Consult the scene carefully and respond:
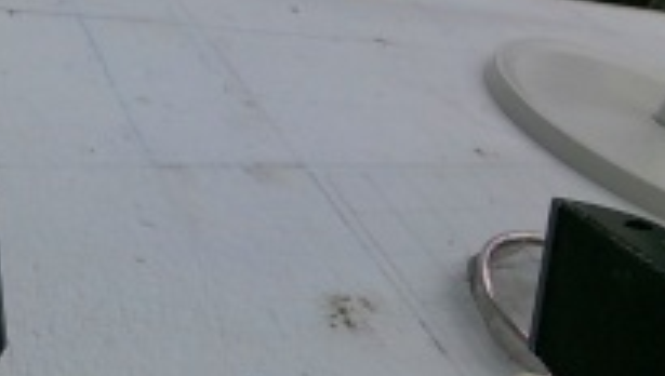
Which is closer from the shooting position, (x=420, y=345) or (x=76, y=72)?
(x=420, y=345)

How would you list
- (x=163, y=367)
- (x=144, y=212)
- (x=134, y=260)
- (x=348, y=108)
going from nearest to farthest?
(x=163, y=367) < (x=134, y=260) < (x=144, y=212) < (x=348, y=108)

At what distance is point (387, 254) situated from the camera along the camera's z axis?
259mm

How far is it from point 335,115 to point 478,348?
142 millimetres

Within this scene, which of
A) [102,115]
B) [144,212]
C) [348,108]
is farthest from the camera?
[348,108]

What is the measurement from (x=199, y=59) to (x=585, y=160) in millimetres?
196

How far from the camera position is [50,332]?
17.4cm

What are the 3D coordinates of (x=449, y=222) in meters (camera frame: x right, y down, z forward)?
(0.044, 0.014, 0.292)

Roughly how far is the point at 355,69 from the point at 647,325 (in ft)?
1.034

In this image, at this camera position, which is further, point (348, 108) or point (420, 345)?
point (348, 108)

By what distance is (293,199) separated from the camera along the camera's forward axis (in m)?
0.266

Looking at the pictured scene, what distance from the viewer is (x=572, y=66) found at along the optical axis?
0.485 metres

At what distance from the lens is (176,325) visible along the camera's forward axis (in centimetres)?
19.3

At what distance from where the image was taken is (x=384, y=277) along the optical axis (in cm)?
24.7

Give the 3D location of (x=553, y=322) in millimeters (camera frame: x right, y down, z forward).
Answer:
(30, 19, 106)

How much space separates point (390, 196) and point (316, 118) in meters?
0.058

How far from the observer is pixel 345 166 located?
30.1 cm

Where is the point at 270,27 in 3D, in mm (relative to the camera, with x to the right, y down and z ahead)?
(-36, -91, 403)

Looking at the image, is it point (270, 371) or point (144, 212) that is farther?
point (144, 212)

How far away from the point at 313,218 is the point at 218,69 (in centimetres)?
11.2

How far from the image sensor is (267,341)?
202mm

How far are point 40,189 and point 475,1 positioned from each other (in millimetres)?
451

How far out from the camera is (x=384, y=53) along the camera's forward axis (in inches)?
16.88
